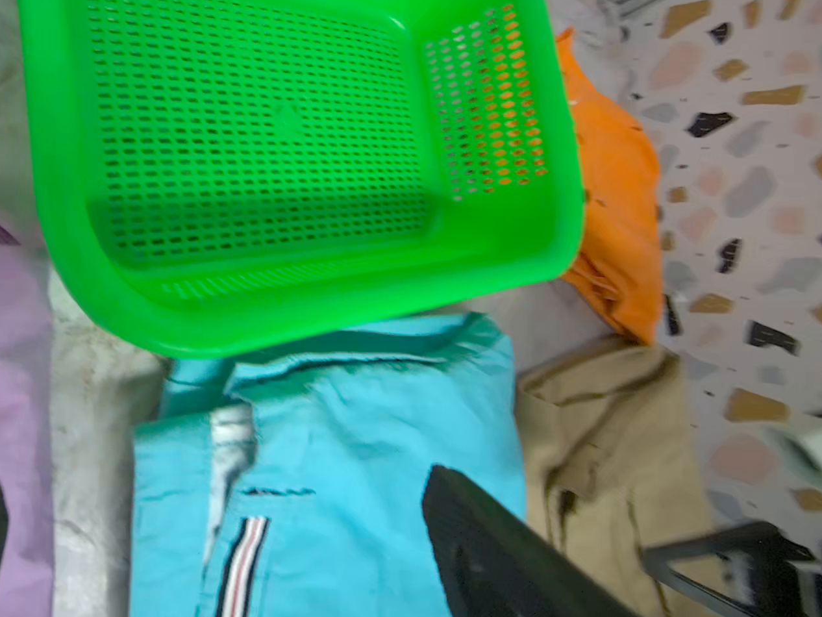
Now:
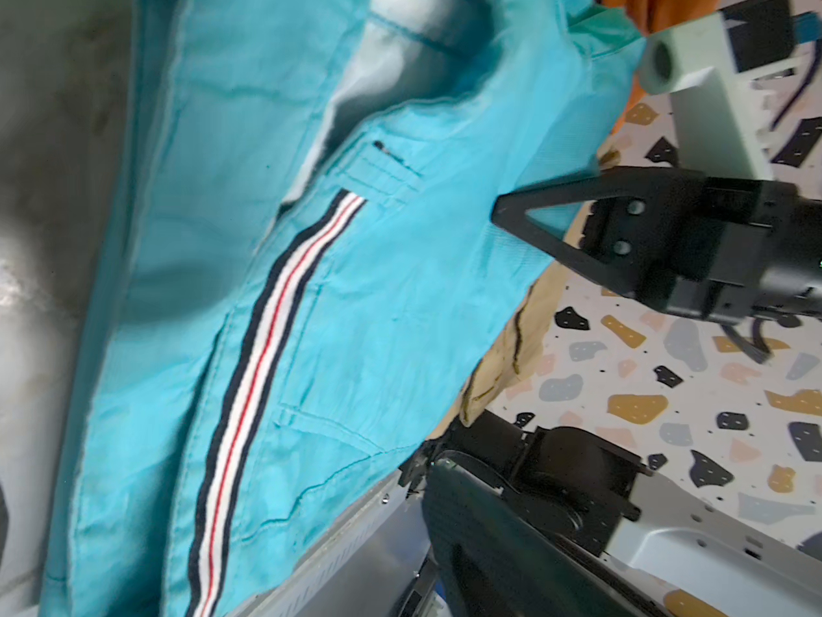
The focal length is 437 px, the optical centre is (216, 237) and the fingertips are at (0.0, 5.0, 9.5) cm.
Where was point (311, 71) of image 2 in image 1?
[193, 477]
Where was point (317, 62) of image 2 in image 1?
[195, 473]
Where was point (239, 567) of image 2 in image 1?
out of view
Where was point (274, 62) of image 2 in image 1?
[177, 479]
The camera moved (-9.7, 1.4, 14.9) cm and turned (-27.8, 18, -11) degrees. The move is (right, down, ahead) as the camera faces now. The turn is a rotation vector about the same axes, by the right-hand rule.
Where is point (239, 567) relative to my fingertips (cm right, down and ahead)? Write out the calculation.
Match in image 1: out of view, so can't triangulate
Depth: about 17.1 cm
Right of the camera: about 0.9 cm
Down from the camera: about 12.1 cm
From the fingertips = (right, down, depth) - fingertips = (0.9, 12.1, 17.1) - (0.0, 5.0, 9.5) = (0.9, 7.1, 7.6) cm
Is that point where the fingertips would close? no
